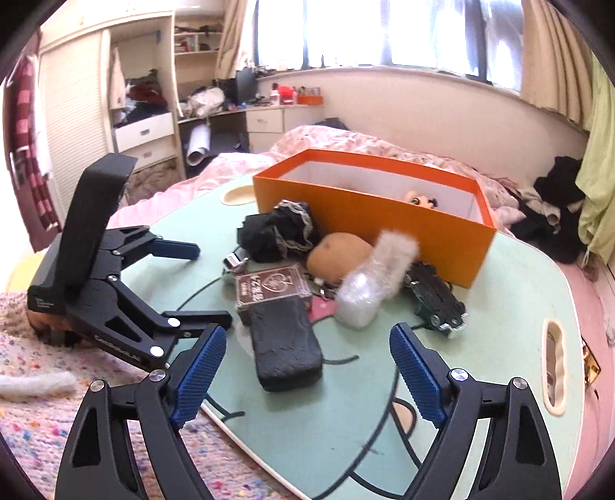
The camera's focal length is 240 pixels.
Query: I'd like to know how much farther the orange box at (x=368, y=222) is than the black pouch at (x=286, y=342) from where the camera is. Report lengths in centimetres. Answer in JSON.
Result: {"value_cm": 6.8}
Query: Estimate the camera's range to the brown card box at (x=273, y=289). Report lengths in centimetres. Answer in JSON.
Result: {"value_cm": 17.4}
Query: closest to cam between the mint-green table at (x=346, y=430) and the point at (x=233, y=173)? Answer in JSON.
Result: {"value": "mint-green table at (x=346, y=430)"}
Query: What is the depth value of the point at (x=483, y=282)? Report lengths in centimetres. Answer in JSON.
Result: {"value_cm": 19.2}
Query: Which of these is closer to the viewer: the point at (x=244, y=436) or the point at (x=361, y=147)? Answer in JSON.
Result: {"value": "point at (x=244, y=436)"}
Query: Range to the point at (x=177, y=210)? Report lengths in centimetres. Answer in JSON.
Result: {"value_cm": 34.5}
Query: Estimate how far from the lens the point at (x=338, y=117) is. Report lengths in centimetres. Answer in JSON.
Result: {"value_cm": 146.2}
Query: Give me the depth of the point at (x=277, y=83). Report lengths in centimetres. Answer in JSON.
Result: {"value_cm": 158.9}
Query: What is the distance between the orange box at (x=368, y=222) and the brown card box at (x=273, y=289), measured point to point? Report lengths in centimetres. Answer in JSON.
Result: {"value_cm": 9.8}
